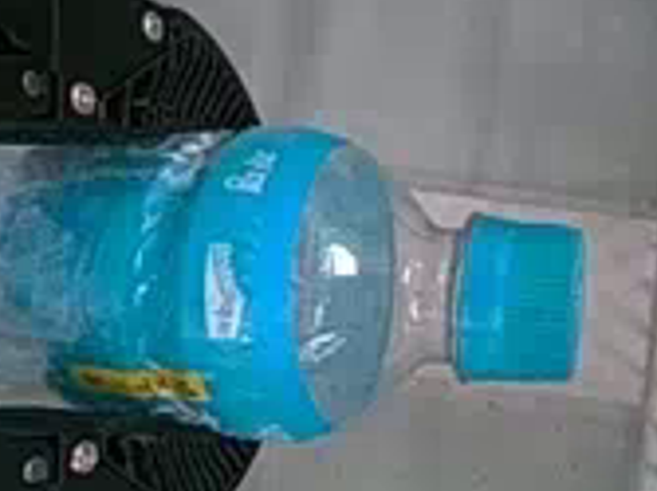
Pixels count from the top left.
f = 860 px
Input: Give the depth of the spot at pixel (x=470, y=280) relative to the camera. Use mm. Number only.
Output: 160
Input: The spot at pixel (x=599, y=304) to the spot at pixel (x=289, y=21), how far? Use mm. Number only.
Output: 196
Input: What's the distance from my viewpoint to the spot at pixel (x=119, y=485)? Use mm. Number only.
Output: 150
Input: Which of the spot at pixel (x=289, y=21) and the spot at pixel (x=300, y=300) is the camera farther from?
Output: spot at pixel (x=289, y=21)
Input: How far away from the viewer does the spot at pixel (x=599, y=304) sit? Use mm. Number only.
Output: 366
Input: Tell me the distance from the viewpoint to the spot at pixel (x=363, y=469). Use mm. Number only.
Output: 401
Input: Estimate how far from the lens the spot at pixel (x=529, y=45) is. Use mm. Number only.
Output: 391
